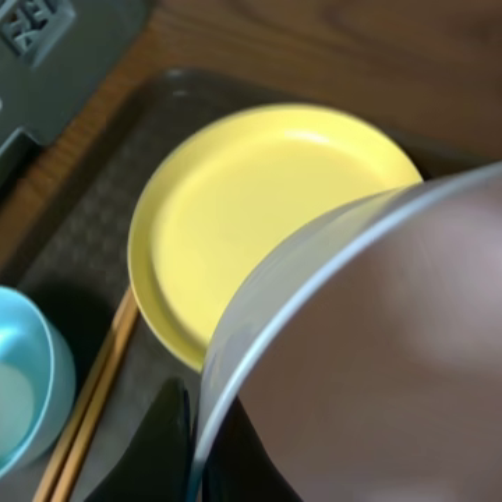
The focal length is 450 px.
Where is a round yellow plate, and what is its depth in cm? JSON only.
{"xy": [280, 162], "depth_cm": 30.5}
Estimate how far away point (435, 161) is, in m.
0.282
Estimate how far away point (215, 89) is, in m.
0.357
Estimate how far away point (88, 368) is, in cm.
29.7
